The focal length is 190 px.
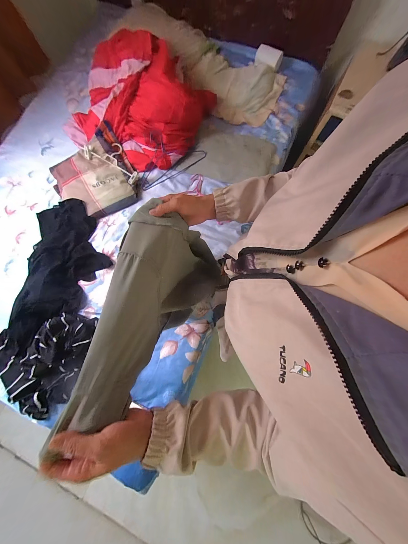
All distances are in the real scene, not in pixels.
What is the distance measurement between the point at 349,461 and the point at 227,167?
1107 millimetres

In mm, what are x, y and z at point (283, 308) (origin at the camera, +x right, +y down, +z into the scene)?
(99, 45, 235)

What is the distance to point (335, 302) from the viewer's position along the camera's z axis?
17.8cm

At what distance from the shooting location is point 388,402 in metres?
0.127

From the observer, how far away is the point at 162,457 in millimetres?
261

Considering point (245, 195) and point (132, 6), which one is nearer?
point (245, 195)

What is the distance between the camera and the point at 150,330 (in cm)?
39.7

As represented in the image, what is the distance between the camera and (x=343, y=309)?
0.551 feet

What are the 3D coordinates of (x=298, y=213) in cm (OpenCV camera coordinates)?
(11.8, -7.3, 23.6)

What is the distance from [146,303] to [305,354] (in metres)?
0.292

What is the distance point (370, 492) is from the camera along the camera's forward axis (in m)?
0.139

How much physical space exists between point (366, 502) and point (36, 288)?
3.730ft

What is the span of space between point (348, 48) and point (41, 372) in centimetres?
223.5

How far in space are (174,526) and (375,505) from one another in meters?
1.771

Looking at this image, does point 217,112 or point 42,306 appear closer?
point 42,306

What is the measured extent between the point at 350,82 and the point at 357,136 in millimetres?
1529

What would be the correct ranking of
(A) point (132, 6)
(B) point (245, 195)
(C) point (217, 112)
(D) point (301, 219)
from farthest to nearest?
1. (A) point (132, 6)
2. (C) point (217, 112)
3. (B) point (245, 195)
4. (D) point (301, 219)

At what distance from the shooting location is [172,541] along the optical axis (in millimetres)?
1119

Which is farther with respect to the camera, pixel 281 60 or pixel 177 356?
pixel 281 60

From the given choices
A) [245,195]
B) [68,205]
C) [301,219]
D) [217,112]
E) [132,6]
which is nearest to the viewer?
[301,219]

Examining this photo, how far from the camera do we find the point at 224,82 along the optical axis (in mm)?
1055

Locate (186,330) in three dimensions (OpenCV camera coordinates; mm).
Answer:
(-78, 262, 848)

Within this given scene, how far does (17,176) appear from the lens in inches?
39.77
